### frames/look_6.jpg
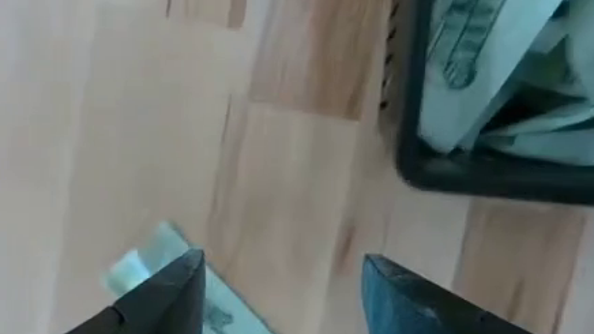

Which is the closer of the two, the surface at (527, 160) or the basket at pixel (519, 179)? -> basket at pixel (519, 179)
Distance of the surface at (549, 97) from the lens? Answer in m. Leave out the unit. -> 0.126
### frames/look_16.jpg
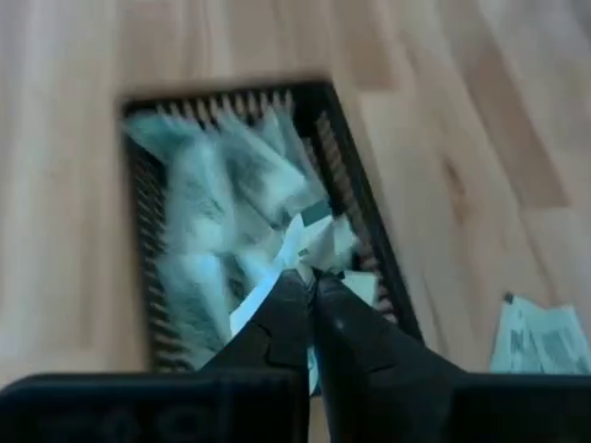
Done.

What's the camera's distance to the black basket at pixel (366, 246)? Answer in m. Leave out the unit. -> 0.201
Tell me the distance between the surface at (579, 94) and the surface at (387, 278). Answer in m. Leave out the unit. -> 0.270
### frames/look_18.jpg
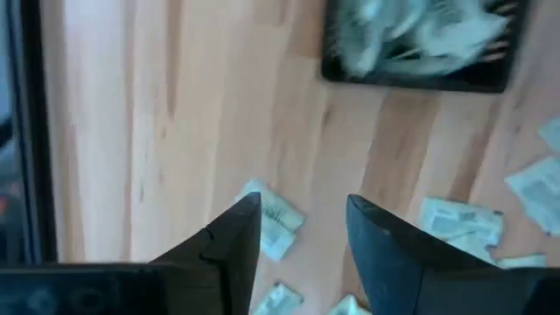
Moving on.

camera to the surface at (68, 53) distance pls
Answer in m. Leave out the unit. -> 0.267
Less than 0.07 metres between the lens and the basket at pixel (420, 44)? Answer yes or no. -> No
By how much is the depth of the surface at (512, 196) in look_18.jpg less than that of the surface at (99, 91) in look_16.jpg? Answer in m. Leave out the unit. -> 0.037
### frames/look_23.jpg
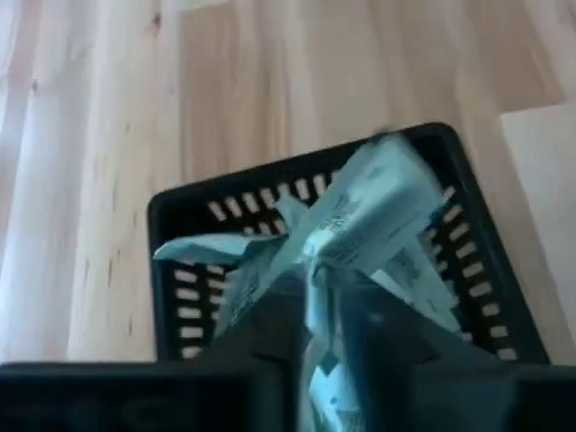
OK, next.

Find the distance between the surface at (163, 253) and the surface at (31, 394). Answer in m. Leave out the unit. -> 0.094
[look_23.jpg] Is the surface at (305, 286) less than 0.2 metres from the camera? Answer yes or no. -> Yes
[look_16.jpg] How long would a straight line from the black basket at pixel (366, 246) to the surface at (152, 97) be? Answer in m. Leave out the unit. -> 0.131
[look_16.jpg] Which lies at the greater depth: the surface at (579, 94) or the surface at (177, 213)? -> surface at (579, 94)
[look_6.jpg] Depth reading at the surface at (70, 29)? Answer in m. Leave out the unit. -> 0.133
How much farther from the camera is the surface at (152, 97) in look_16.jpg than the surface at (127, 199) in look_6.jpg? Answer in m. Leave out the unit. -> 0.062
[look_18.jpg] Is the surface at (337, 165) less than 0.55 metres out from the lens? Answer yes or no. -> Yes
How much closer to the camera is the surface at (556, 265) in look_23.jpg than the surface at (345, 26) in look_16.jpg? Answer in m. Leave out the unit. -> 0.163
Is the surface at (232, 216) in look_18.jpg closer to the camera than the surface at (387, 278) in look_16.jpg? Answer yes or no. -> Yes
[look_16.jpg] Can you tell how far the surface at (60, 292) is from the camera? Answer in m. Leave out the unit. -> 0.207
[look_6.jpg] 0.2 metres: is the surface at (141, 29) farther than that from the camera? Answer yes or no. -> No
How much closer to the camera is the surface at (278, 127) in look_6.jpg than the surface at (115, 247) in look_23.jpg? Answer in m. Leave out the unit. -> 0.056
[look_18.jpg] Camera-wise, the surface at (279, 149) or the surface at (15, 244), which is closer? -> surface at (279, 149)
